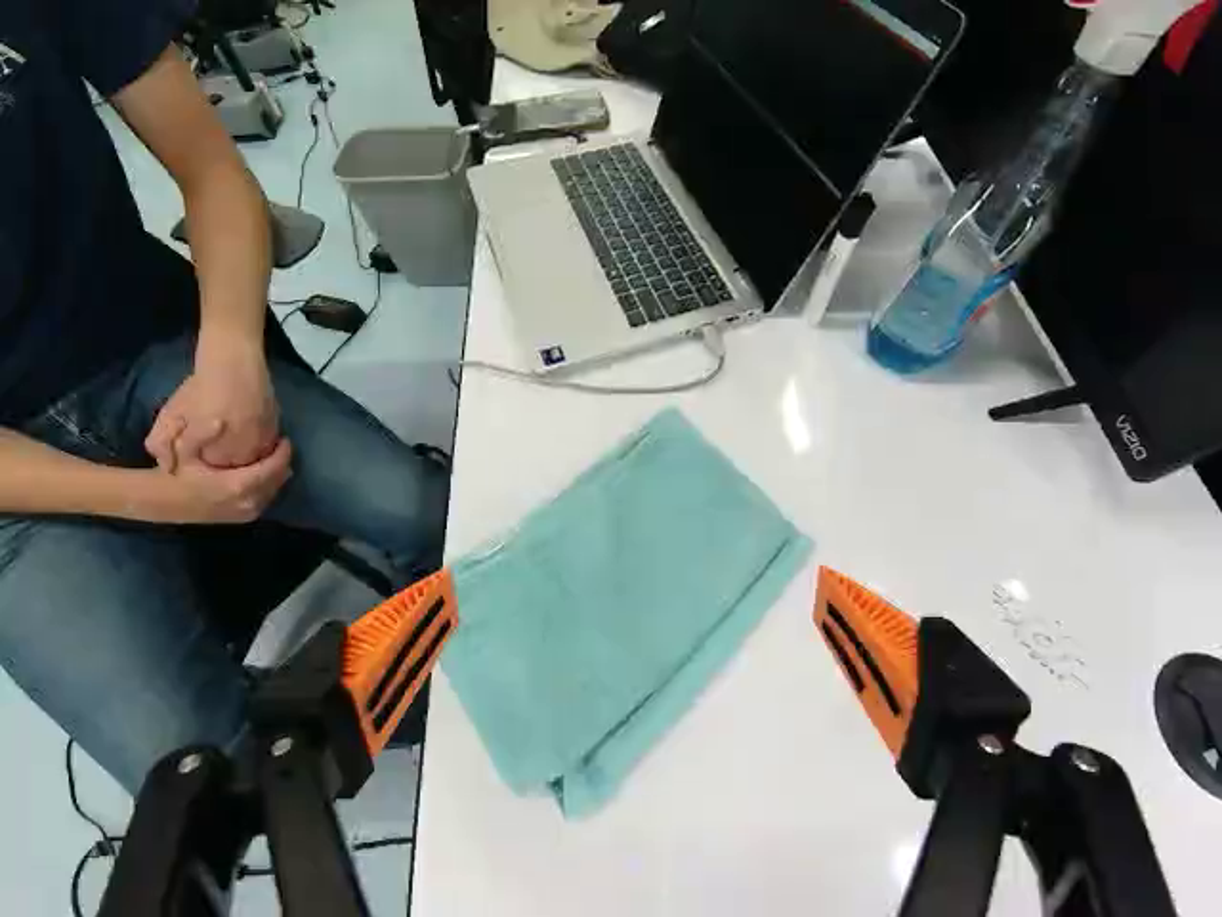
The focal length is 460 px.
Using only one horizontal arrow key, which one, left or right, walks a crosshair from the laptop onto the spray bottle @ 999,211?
right

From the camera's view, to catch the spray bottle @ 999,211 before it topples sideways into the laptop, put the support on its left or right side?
left

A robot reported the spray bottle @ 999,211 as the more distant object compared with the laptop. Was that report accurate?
no

